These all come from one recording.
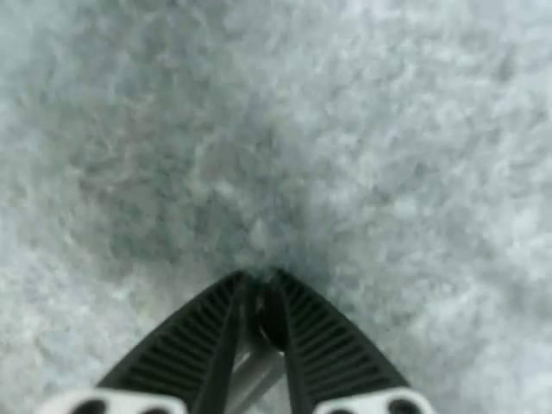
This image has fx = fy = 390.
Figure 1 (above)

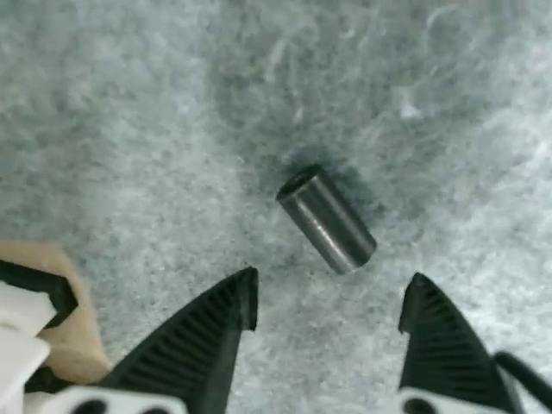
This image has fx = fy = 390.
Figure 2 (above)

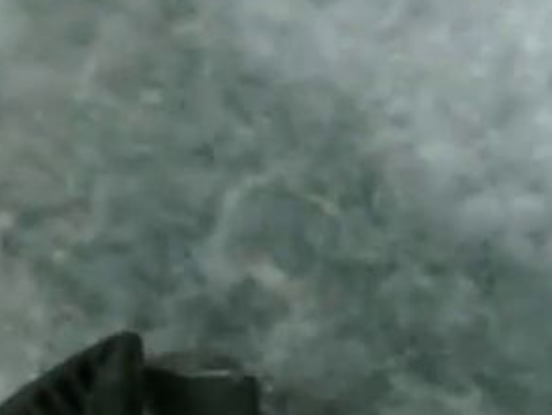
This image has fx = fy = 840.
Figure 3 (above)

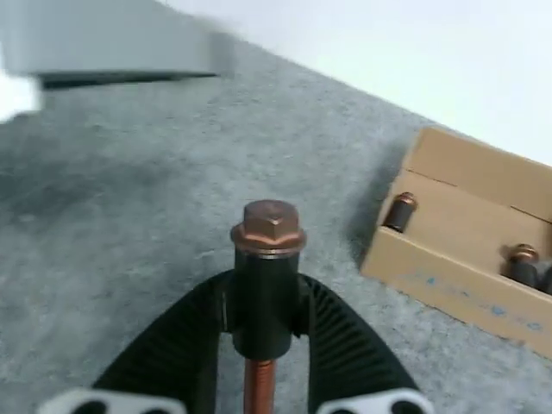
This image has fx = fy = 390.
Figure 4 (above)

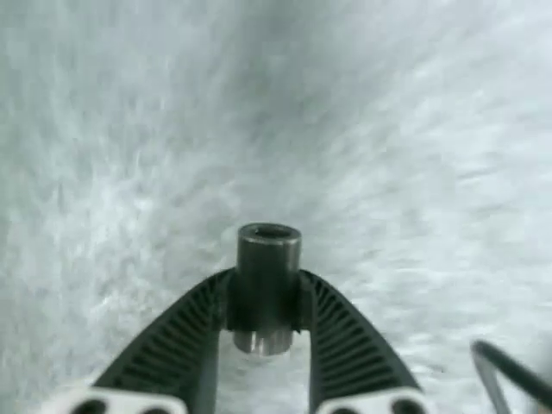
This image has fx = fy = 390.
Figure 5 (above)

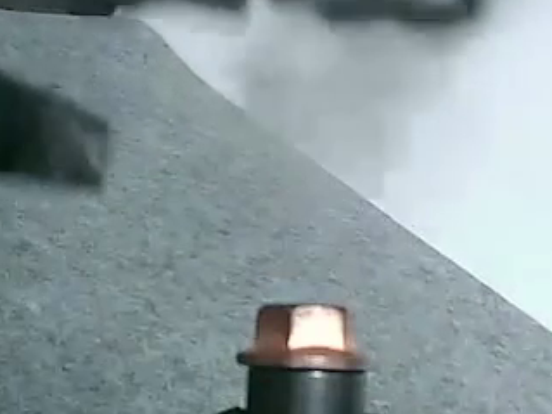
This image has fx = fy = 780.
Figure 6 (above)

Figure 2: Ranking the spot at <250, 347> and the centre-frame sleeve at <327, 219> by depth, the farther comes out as the spot at <250, 347>.
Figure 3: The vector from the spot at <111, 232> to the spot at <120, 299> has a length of 0.4 in.
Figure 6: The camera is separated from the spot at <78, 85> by 22.3 in.
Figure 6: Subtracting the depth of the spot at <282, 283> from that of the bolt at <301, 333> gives -12.3 in.
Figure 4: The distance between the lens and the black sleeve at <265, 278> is 4.4 in.
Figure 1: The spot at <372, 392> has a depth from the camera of 3.0 in.
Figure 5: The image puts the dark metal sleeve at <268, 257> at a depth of 4.6 in.
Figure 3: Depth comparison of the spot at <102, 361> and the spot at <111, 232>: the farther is the spot at <111, 232>.
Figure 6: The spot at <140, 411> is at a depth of 12.2 in.
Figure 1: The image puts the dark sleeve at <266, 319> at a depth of 4.6 in.
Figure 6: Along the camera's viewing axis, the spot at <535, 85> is 18.9 in out.
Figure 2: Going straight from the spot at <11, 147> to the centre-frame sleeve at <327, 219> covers 4.5 in.
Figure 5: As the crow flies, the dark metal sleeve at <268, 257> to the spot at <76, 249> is 5.1 in.
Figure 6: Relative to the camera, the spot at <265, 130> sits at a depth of 24.5 in.
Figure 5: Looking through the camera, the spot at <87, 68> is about 7.7 in away.
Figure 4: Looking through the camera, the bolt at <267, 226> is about 4.3 in away.
